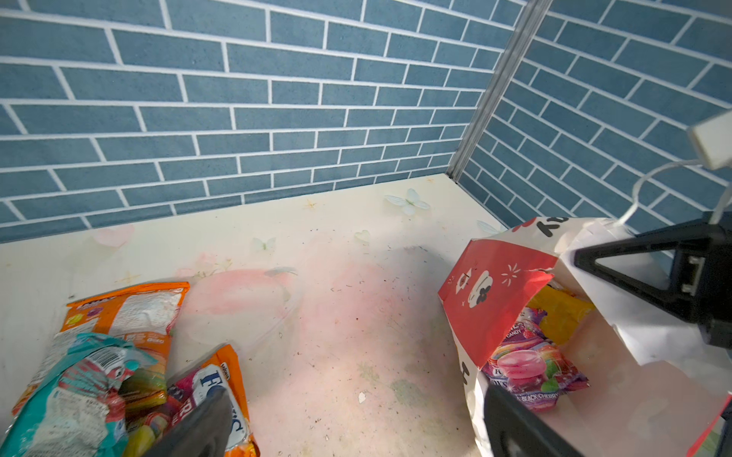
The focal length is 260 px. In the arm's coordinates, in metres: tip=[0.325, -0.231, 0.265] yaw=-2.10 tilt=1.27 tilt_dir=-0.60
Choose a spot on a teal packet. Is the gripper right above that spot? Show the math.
Teal packet: at (79, 379)
Where the gripper would land: below the picture
Offset right in the picture ≈ -0.199 m
Offset up in the picture ≈ 0.053 m
Picture right, in the arm's axes = (cos(yaw), sin(yaw)) = (cos(-2.10), sin(-2.10)) = (-0.505, -0.863)
Picture up, in the arm's axes = (-sin(yaw), cos(yaw)) = (0.863, -0.505)
Move = offset right × picture right + offset up × picture up = -0.199 × (-0.505, -0.863) + 0.053 × (0.863, -0.505) = (0.146, 0.145) m
Goal = tip + move = (0.325, -0.231) + (0.146, 0.145) = (0.471, -0.086) m
Distance to move = √(0.146² + 0.145²) = 0.206 m
Lined up (within 0.02 m)? 0.206 ≥ 0.02, so no
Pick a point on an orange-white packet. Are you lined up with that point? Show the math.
Orange-white packet: at (130, 312)
Where the gripper would land: below the picture
Offset right in the picture ≈ -0.222 m
Offset up in the picture ≈ 0.139 m
Picture right, in the arm's axes = (cos(yaw), sin(yaw)) = (cos(-2.10), sin(-2.10)) = (-0.505, -0.863)
Picture up, in the arm's axes = (-sin(yaw), cos(yaw)) = (0.863, -0.505)
Move = offset right × picture right + offset up × picture up = -0.222 × (-0.505, -0.863) + 0.139 × (0.863, -0.505) = (0.232, 0.121) m
Goal = tip + move = (0.325, -0.231) + (0.232, 0.121) = (0.557, -0.110) m
Distance to move = √(0.232² + 0.121²) = 0.262 m
Lined up (within 0.02 m)? 0.262 ≥ 0.02, so no
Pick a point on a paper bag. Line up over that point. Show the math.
Paper bag: at (491, 285)
Where the gripper would land: below the picture
Offset right in the picture ≈ 0.156 m
Offset up in the picture ≈ 0.126 m
Picture right, in the arm's axes = (cos(yaw), sin(yaw)) = (cos(-2.10), sin(-2.10)) = (-0.505, -0.863)
Picture up, in the arm's axes = (-sin(yaw), cos(yaw)) = (0.863, -0.505)
Move = offset right × picture right + offset up × picture up = 0.156 × (-0.505, -0.863) + 0.126 × (0.863, -0.505) = (0.030, -0.198) m
Goal = tip + move = (0.325, -0.231) + (0.030, -0.198) = (0.355, -0.429) m
Distance to move = √(0.030² + (-0.198)²) = 0.200 m
Lined up to begin with (within 0.02 m)? 0.200 ≥ 0.02, so no
